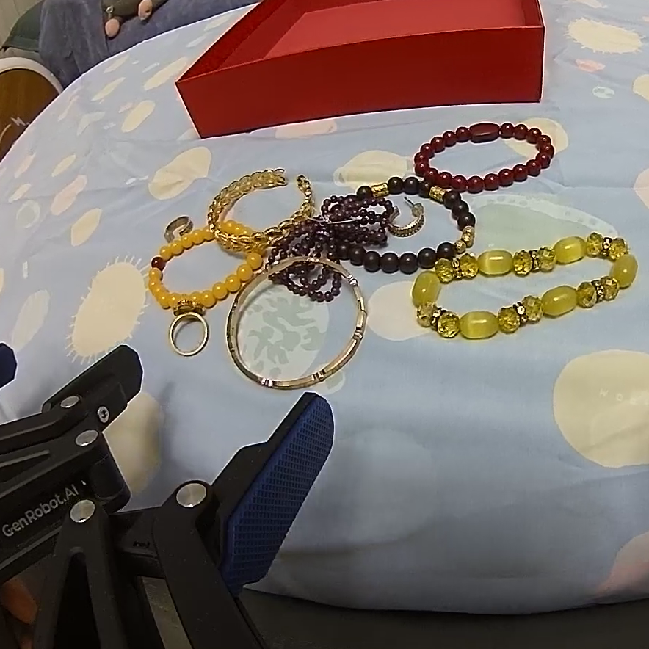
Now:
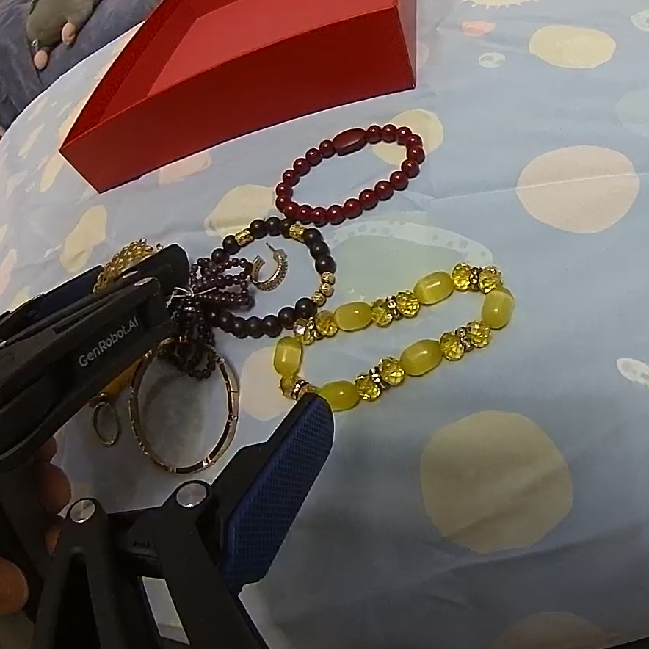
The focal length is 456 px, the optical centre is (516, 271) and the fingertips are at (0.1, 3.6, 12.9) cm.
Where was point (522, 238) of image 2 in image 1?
[642, 223]
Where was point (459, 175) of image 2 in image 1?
[586, 171]
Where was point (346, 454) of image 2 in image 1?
[481, 374]
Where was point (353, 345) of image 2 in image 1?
[491, 287]
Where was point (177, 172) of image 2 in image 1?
[296, 131]
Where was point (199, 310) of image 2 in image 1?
[331, 237]
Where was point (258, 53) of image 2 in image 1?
[389, 41]
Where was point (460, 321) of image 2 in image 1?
[594, 276]
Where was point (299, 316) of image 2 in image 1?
[440, 257]
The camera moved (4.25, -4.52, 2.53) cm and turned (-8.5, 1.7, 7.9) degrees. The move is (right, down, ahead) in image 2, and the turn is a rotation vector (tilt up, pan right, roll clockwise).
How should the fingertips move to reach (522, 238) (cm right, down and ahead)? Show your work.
Same point in image 1: (642, 223)
Lens distortion: small
Corrected for the turn = (642, 223) rotated by (8.5, -1.7, -7.9) degrees = (618, 137)
Shift in y = 137 − 238 = -101 px
Pixels from centre = 137 − 271 = -134 px
Depth = (focal length × move down − pixels from centre × move ahead) ÷ shift = (456 × (-4.52) − (-134) × 2.53) ÷ (-101) = (-2061.12 − (-339.02)) ÷ (-101) = -1722.1 ÷ (-101) = 17.1 cm
Right of the camera = (x − centre x) × depth ÷ focal length = (522 − 516) × 17.1 ÷ 456 = 0.2 cm
Down from the camera = (y − centre y) × depth ÷ focal length = (238 − 271) × 17.1 ÷ 456 = -1.2 cm
Offset = (right, down, depth) − fingertips = (0.2, -1.2, 17.1) − (0.1, 3.6, 12.9) = (0.1, -4.8, 4.2) cm
Between the fingers? no
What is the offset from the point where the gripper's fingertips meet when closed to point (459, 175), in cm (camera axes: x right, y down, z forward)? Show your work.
Same point in image 1: (586, 171)
Lens distortion: small
Corrected for the turn = (586, 171) rotated by (8.5, -1.7, -7.9) degrees = (555, 90)
Shift in x = 555 − 459 = 96 px
Pixels from centre = 555 − 516 = 39 px
Depth = (focal length × move right − pixels from centre × move ahead) ÷ shift = (456 × 4.25 − 39 × 2.53) ÷ 96 = (1938 − 98.67) ÷ 96 = 1839.33 ÷ 96 = 19.2 cm
Right of the camera ≈ -2.5 cm
Down from the camera ≈ -4.2 cm
Offset = (right, down, depth) − fingertips = (-2.5, -4.2, 19.2) − (0.1, 3.6, 12.9) = (-2.6, -7.8, 6.3) cm
Between the fingers? no
